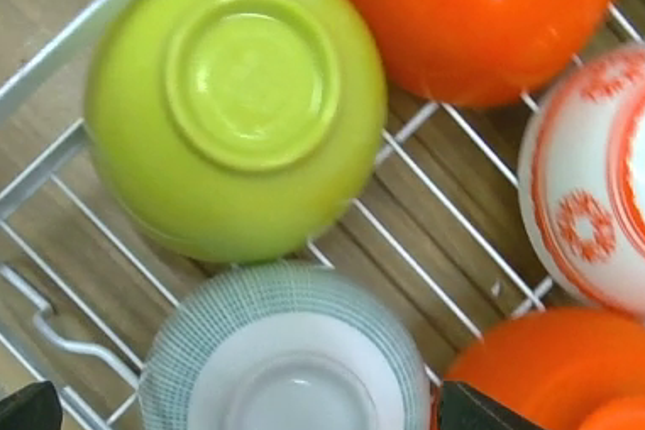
**can u tell if the pale blue bowl at column 310, row 305 is left or right of gripper**
Right

**can u tell if the dish rack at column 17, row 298 is left or right of gripper**
Left

**can u tell if the orange bowl at column 596, row 378 is left or right of gripper**
Right

**Would the gripper still be short of the orange bowl at column 596, row 378 after advancing 2.5in in the direction it points? (Y/N)**
N

